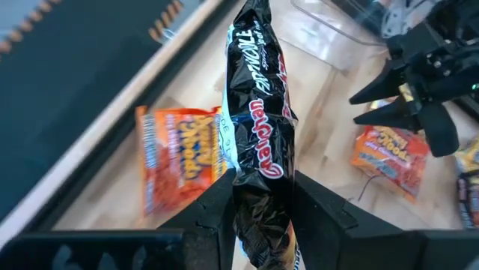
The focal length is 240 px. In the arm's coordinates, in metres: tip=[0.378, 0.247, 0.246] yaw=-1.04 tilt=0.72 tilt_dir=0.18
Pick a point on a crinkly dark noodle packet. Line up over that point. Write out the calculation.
Crinkly dark noodle packet: at (257, 142)
Going straight down, the gripper lands at: (264, 179)
Error right in the image ≈ -0.009 m
Error up in the image ≈ 0.012 m
Image right, in the arm's axes = (cos(yaw), sin(yaw)) = (cos(-1.04), sin(-1.04)) = (0.506, -0.862)
Image up, in the arm's axes = (-sin(yaw), cos(yaw)) = (0.862, 0.506)
Move = error right × image right + error up × image up = -0.009 × (0.506, -0.862) + 0.012 × (0.862, 0.506) = (0.006, 0.014) m
Target = tip + move = (0.378, 0.247) + (0.006, 0.014) = (0.384, 0.261) m
Length of the move = √(0.006² + 0.014²) = 0.015 m
Already lined up (within 0.02 m)? 0.015 < 0.02, so yes
